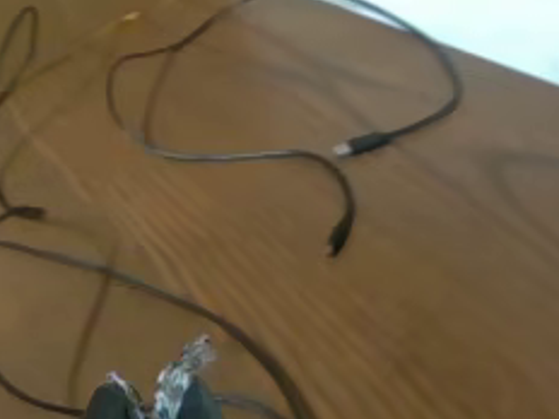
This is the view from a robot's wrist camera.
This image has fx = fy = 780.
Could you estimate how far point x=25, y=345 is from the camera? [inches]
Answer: It's roughly 23.3 inches from the lens.
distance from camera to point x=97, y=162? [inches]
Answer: 29.7 inches.
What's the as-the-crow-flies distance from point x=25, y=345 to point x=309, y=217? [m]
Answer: My estimate is 0.244 meters.
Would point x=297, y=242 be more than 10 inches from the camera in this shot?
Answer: yes
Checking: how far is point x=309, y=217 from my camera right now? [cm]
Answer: Around 62.8 centimeters.
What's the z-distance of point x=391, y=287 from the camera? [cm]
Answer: Point x=391, y=287 sits about 55.9 centimeters away.
